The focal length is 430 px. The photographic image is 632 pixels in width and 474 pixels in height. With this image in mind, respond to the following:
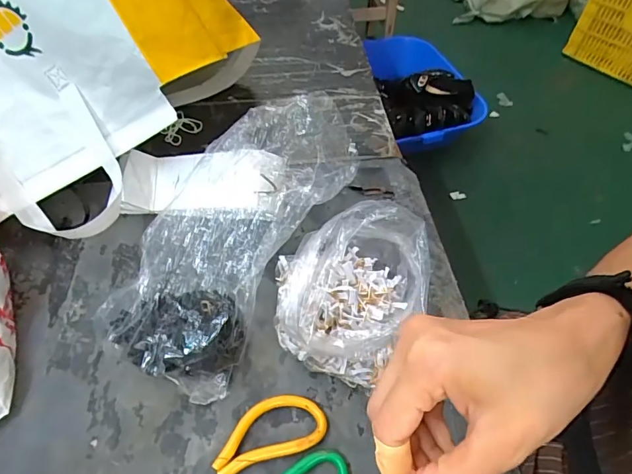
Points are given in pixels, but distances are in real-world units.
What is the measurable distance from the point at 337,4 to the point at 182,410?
0.761m

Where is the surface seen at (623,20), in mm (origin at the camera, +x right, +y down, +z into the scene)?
(1241, -872, 1769)

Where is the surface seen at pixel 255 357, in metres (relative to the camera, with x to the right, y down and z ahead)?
(-0.061, 0.120, 0.432)

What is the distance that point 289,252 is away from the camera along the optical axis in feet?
1.652

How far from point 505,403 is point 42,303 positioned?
461 millimetres

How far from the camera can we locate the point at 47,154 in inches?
18.38

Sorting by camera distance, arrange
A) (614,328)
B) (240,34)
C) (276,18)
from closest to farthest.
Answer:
(614,328), (240,34), (276,18)

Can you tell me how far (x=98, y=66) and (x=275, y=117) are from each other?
195 mm

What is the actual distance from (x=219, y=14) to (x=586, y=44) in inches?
78.00

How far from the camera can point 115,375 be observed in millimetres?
417

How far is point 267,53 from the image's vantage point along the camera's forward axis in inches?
28.14

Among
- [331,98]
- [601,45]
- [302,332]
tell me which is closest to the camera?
[302,332]

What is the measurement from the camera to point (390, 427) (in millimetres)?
203

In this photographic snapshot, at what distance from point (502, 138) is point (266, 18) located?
1.128 metres

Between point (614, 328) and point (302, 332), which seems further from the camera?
point (302, 332)

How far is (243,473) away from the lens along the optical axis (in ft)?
1.211

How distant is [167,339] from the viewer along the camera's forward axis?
1.258 feet

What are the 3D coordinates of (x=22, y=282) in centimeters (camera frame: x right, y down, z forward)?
(-32.4, 5.0, 47.2)

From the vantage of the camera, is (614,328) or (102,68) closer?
(614,328)

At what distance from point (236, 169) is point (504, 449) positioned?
0.385m

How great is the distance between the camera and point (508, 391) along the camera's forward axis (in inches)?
7.66

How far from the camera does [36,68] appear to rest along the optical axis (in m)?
0.453
